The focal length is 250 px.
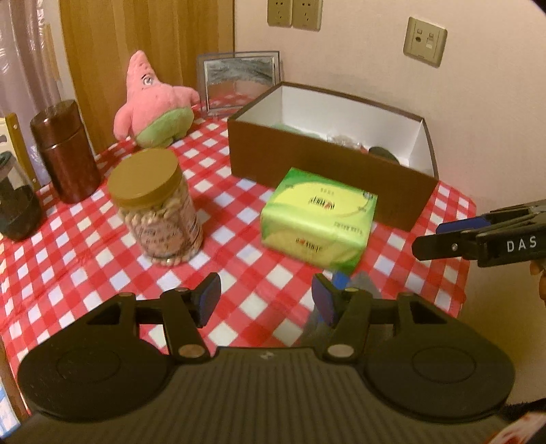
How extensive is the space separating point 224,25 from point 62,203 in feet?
2.185

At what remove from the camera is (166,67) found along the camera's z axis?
1.866 ft

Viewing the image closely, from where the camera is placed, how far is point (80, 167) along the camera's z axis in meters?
0.397

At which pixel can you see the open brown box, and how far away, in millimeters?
(307, 153), 374 millimeters

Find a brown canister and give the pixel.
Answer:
[65, 150]

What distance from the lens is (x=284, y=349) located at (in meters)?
0.061

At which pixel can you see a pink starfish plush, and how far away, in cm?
(150, 102), 46.7 cm

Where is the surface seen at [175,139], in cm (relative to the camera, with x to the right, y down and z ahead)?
(-21.8, -18.3, 56.3)

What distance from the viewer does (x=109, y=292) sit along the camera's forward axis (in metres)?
0.301

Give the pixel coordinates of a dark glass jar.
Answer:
[17, 205]

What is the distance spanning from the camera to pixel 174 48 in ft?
1.805

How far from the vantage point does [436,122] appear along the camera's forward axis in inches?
17.17

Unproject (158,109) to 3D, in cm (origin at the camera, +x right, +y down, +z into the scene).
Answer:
(-23.1, -22.8, 47.5)

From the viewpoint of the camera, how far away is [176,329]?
0.230 ft

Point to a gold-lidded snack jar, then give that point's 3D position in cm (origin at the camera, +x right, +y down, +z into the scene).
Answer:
(157,208), at (-12.4, -0.8, 27.1)

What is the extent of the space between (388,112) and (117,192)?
1.749ft

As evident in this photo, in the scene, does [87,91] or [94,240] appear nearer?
[94,240]

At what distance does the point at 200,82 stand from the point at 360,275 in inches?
23.02

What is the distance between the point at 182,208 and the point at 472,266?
70.0 centimetres

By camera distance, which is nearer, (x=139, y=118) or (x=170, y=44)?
(x=139, y=118)

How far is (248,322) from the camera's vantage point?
0.291m

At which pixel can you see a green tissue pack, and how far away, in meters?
[317,222], 0.291 meters

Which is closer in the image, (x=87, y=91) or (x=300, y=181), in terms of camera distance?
(x=300, y=181)
